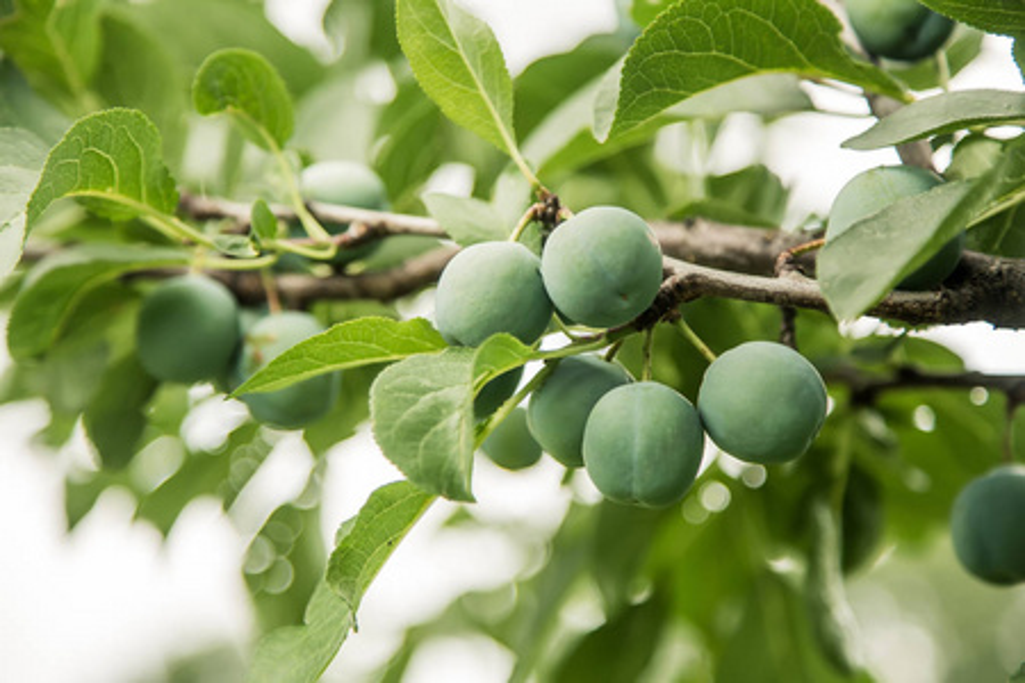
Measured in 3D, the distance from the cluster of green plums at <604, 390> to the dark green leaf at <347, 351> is 7 cm.
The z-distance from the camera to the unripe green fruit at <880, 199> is 38 cm.
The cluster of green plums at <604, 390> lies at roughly 41 cm from the camera.
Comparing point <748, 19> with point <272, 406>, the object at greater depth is point <272, 406>.
